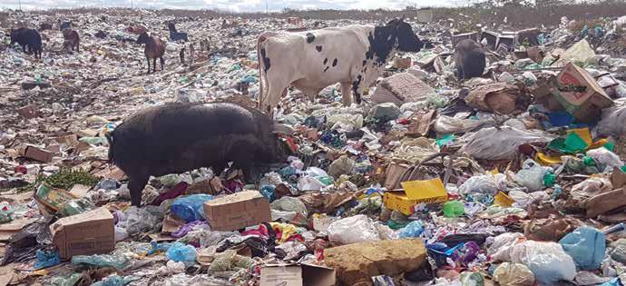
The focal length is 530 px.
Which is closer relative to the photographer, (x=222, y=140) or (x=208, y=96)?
(x=222, y=140)

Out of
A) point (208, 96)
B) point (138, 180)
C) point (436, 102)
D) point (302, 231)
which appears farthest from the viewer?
point (208, 96)

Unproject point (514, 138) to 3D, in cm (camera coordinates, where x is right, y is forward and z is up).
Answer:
(212, 557, 5)

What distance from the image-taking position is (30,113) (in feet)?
34.0

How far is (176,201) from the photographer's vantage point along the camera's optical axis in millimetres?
4711

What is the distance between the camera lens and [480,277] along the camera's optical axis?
3.19 m

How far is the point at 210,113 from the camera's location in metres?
5.25

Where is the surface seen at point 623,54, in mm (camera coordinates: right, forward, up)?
(6243, 10641, 1768)

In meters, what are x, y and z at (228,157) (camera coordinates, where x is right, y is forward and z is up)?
(-0.87, 5.45, -0.15)

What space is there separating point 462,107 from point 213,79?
288 inches

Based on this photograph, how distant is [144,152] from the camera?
4.93m

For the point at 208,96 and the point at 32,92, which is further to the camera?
the point at 32,92

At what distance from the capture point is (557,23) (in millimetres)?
20203

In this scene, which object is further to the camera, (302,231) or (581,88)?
(581,88)

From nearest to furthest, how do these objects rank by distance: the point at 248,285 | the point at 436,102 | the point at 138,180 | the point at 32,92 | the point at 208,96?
1. the point at 248,285
2. the point at 138,180
3. the point at 436,102
4. the point at 208,96
5. the point at 32,92

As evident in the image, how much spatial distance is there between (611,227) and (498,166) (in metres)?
1.77

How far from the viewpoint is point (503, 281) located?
3.14m

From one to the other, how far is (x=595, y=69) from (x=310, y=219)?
583 centimetres

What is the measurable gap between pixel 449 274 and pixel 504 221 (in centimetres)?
96

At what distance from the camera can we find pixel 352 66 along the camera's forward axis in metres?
8.81

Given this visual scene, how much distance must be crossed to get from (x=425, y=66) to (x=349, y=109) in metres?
4.19

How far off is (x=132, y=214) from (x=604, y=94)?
5066mm

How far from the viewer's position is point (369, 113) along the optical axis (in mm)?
7730
